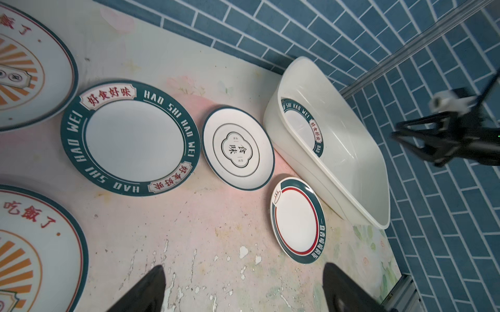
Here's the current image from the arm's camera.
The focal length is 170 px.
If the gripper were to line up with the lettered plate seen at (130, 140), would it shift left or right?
left
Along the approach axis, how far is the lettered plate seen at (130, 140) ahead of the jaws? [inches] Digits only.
7.7
